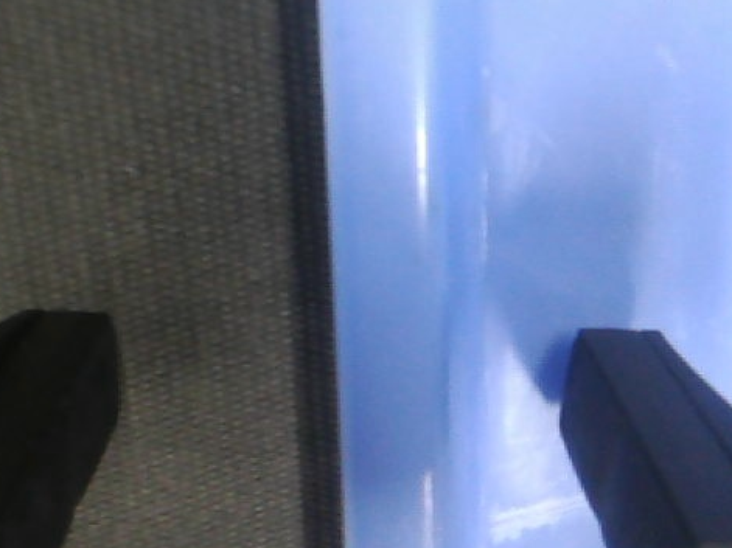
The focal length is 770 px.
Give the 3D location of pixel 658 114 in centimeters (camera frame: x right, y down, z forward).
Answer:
(4.3, -2.4, 11.3)

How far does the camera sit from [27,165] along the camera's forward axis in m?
0.113

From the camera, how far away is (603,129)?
113 mm

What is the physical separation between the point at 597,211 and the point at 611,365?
2.5cm

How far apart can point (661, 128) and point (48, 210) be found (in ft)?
0.304

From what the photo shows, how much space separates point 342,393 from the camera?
11.7cm

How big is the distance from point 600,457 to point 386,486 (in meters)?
0.033

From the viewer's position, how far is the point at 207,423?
12.8cm

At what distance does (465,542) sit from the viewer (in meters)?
0.133

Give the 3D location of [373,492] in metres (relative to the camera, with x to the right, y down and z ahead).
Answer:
(0.001, 0.033, 0.119)

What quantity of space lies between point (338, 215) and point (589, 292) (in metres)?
0.041

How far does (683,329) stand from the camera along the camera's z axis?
124mm

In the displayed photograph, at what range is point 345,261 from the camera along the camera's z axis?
0.112 meters

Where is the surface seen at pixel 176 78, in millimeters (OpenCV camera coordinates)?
(-28, -29, 110)

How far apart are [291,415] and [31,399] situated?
0.048m

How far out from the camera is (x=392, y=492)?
0.393 ft

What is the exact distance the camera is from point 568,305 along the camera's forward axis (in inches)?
4.77

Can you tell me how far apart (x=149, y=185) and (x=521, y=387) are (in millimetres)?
66
